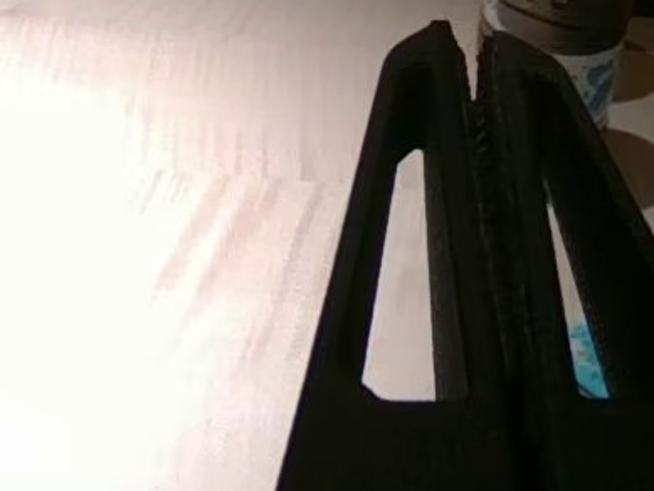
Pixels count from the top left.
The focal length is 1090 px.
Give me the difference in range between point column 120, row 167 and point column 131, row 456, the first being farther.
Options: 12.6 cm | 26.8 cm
12.6 cm

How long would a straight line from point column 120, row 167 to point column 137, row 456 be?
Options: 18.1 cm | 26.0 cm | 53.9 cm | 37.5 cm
18.1 cm

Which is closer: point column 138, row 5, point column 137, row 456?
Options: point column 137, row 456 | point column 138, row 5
point column 137, row 456

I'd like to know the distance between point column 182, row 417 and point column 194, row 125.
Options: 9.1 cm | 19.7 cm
19.7 cm

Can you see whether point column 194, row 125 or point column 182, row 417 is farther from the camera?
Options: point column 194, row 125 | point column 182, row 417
point column 194, row 125

